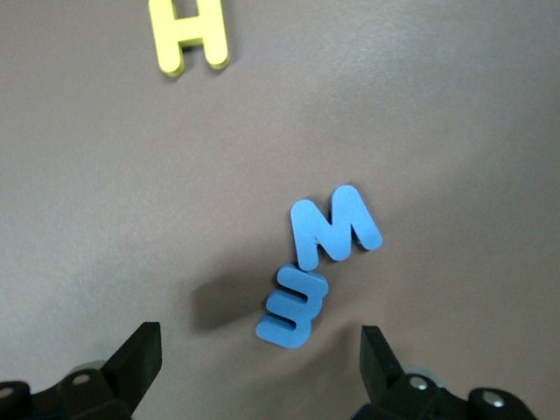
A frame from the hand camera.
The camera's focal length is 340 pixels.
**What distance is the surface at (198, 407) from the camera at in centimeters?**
roughly 16.9 cm

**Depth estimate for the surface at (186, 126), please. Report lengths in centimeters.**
roughly 15.2 cm

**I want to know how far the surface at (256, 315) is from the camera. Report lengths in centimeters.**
roughly 16.2 cm

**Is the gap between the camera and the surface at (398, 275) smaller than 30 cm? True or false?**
true

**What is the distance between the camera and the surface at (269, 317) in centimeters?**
roughly 16.0 cm

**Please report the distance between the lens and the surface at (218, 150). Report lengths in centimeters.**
roughly 15.3 cm

